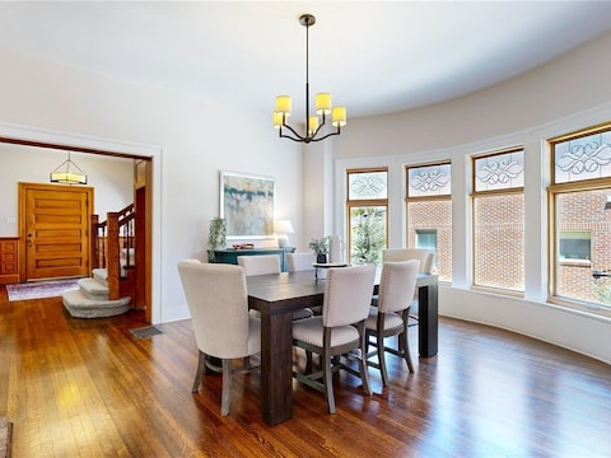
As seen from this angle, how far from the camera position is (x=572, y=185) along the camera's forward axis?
3.53 metres

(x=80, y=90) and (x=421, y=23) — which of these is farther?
(x=80, y=90)

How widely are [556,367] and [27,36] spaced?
541cm

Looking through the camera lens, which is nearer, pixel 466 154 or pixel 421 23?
pixel 421 23

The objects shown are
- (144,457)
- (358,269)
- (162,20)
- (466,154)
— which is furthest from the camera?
(466,154)

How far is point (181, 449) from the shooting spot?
1869 mm

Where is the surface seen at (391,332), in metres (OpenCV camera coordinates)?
(0.66, 0.80, 2.74)

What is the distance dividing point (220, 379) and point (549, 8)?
3.84 meters

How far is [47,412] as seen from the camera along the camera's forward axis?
2.21 meters

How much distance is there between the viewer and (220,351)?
7.43ft

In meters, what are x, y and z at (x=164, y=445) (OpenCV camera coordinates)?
(-0.76, 1.18, 1.90)

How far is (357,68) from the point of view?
3.75 m

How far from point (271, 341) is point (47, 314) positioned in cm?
406

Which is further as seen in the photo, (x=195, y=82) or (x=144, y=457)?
(x=195, y=82)

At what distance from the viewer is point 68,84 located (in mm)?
3653

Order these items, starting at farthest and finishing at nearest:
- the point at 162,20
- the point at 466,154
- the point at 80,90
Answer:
1. the point at 466,154
2. the point at 80,90
3. the point at 162,20

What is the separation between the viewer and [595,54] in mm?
3200

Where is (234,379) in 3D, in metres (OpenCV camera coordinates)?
(-0.56, 1.18, 2.76)

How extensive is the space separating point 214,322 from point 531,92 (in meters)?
3.98

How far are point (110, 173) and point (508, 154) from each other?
8.08m

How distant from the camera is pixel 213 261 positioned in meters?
4.56

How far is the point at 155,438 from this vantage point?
6.45 feet

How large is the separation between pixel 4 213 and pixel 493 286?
890 centimetres
